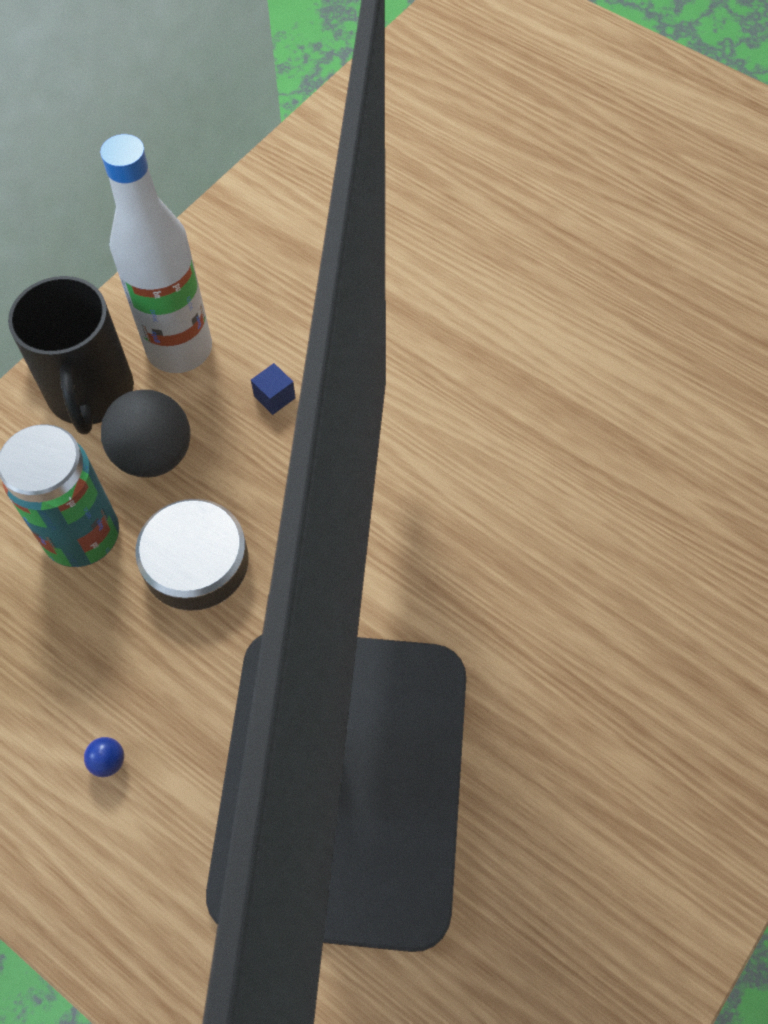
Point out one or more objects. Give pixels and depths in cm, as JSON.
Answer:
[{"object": "bottle", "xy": [154, 263], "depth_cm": 82.5}, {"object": "ball", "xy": [104, 757], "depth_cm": 76.5}]

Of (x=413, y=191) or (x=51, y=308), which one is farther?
(x=413, y=191)

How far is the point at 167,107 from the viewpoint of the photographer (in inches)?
57.87

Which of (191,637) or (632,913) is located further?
(191,637)

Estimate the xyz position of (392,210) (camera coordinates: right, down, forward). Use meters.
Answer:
(0.008, -0.290, 1.036)

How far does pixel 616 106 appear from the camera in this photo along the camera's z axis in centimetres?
109.9

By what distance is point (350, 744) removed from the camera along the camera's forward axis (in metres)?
0.787

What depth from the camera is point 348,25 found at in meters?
2.403

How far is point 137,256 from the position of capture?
2.689ft

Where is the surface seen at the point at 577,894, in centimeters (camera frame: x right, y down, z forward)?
(13.5, 26.6, 74.8)

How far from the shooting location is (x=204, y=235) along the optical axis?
1.022m

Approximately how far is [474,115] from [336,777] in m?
0.726

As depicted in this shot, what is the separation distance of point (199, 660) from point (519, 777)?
0.257 m

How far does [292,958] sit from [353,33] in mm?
2295

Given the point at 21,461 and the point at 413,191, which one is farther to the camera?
the point at 413,191

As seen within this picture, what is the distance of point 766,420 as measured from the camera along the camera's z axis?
925 millimetres

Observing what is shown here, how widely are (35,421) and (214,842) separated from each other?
0.398 metres

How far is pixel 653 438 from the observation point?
91.7 cm
